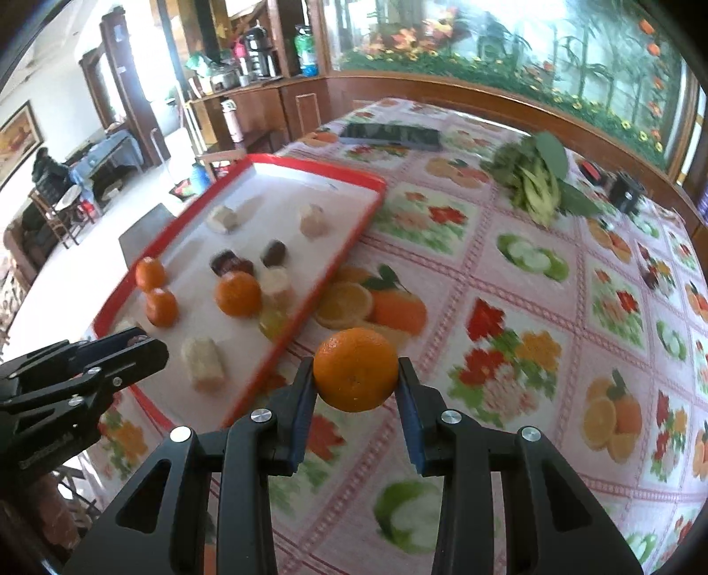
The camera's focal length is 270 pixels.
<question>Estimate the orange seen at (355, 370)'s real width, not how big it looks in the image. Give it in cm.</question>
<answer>I'd estimate 3.3 cm.</answer>
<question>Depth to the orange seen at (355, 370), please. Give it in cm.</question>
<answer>Estimated at 9.8 cm.</answer>
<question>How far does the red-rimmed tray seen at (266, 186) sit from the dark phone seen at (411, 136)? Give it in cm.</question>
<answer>Looks like 24.0 cm.</answer>
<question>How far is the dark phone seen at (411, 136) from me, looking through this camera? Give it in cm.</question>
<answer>I'd estimate 37.3 cm.</answer>
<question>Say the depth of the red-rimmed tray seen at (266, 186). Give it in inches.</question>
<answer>Maybe 12.4 in.</answer>
